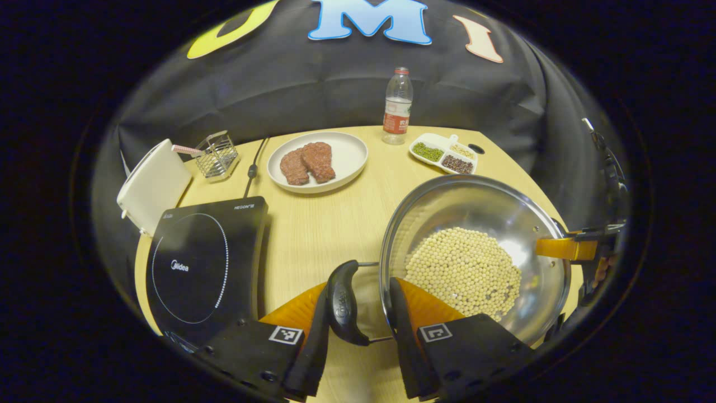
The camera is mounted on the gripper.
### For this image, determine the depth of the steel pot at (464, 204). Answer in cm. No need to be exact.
Close to 22 cm.

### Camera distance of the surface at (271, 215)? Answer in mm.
Close to 271 mm.

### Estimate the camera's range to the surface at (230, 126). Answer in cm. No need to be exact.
38 cm, roughly.

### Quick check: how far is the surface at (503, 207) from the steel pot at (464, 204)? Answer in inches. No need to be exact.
That's roughly 3 in.

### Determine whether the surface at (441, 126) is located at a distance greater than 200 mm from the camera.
yes

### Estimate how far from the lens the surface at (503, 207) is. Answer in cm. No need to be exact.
Estimated at 21 cm.

